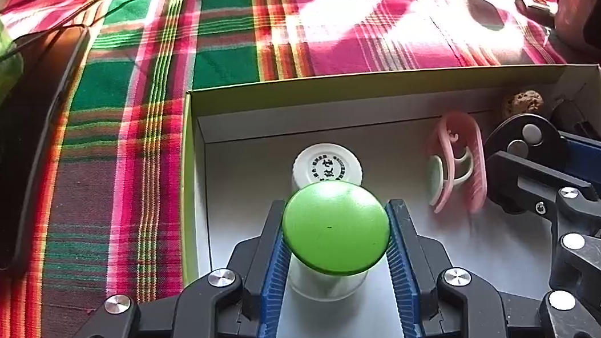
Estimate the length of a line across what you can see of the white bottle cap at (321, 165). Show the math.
Real size ≈ 2.6 cm
Edge pixels: (292, 168), (359, 162)
Size in pixels = √((359 − 292)² + (168 − 162)²) = 67 px
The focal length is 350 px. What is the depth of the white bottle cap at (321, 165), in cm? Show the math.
Depth = focal length × real size ÷ size in pixels = 350 × 2.6 ÷ 67 = 13.6 cm
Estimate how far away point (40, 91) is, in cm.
14.7
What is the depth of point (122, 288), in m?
0.110
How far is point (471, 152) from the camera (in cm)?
15.2
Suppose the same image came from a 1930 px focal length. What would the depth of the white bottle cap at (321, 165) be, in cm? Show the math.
Depth = focal length × real size ÷ size in pixels = 1930 × 2.6 ÷ 67 = 74.9 cm
